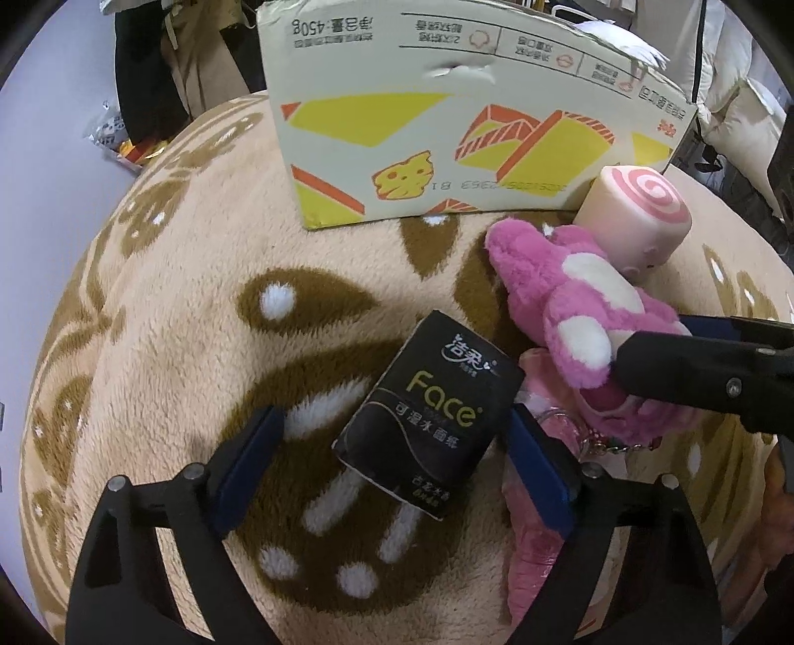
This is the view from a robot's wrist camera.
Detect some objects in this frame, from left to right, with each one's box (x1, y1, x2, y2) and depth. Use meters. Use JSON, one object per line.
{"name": "black tissue packet", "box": [332, 311, 524, 519], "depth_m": 0.098}
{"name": "pink plush toy", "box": [485, 219, 696, 445], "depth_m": 0.088}

